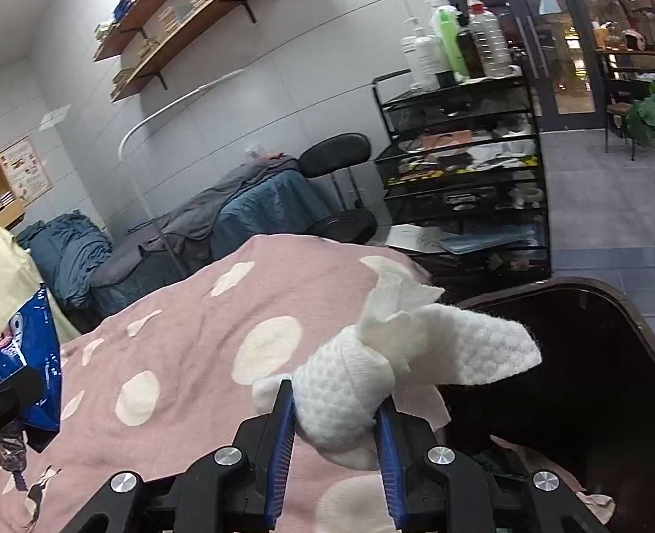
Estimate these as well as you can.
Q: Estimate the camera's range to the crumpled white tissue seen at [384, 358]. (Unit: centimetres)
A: approx. 9.7 centimetres
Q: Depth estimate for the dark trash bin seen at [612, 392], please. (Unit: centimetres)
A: approx. 24.4 centimetres
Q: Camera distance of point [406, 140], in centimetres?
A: approx. 73.8 centimetres
